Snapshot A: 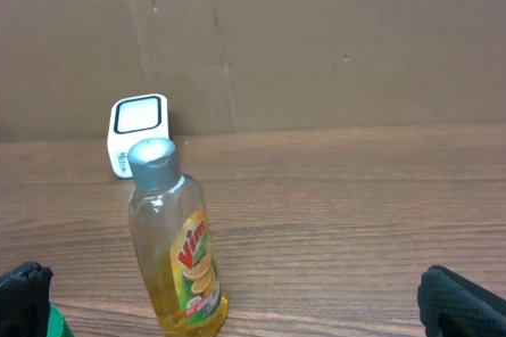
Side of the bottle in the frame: left.
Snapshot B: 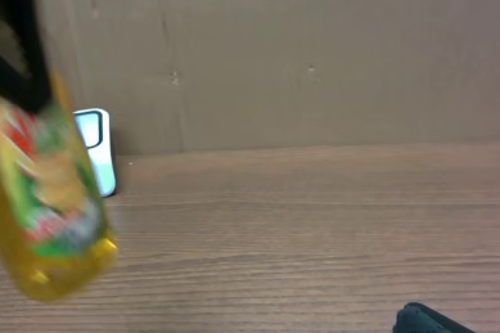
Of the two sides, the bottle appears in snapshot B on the left.
